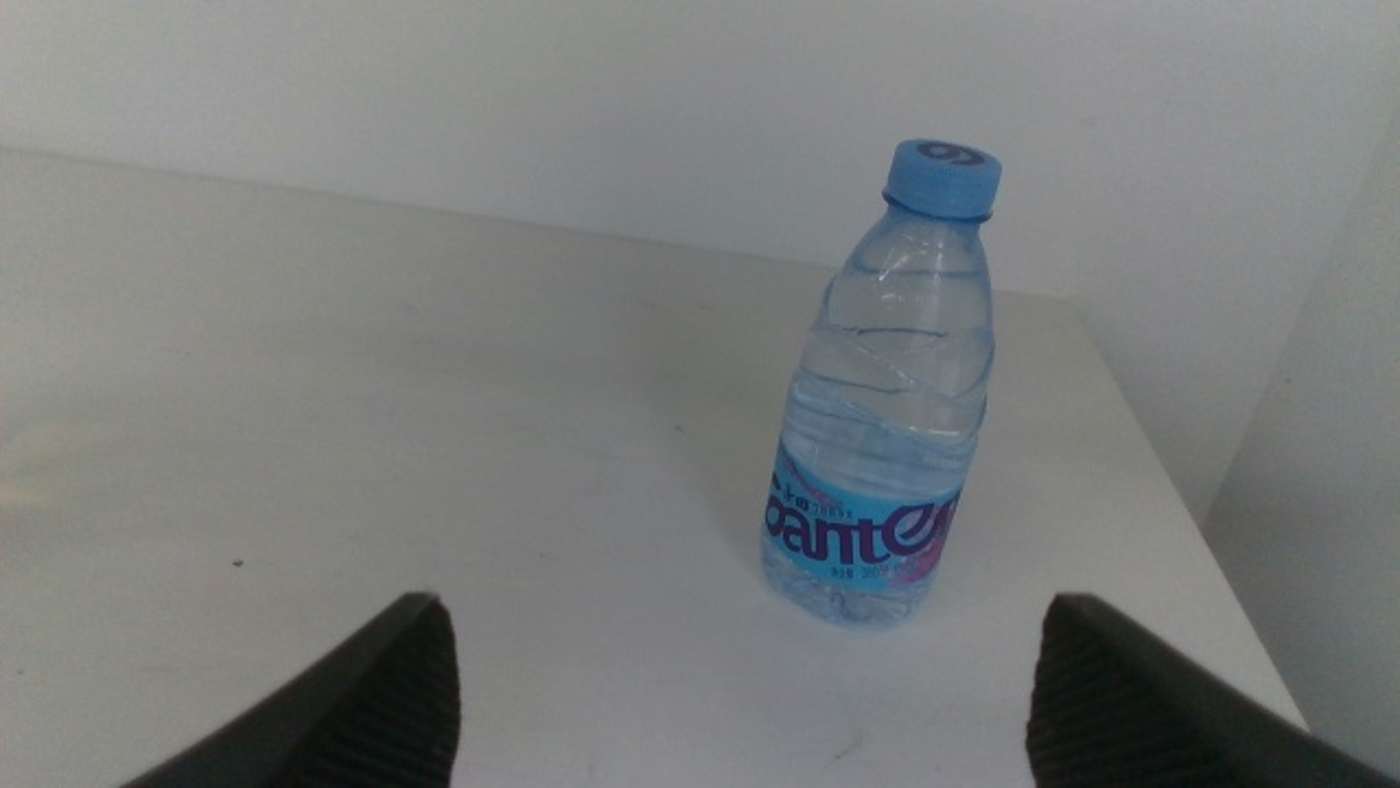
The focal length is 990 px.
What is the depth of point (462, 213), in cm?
63.9
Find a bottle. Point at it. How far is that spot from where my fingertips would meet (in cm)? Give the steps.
Where the fingertips would meet: pixel (746, 666), depth ~ 11.9 cm
Bottle: pixel (887, 392), depth ~ 30.0 cm
Ahead = object depth - fingertip depth = 30.0 - 11.9 = 18.1 cm
Right of the fingertips ~ 5.4 cm
Down from the fingertips ~ -3.4 cm
Straight-line distance = sqrt(ahead**2 + right**2 + down**2) = sqrt(18.1**2 + 5.4**2 + (-3.4)**2) = 19.2 cm
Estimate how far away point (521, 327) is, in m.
0.52
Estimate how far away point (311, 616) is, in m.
0.32
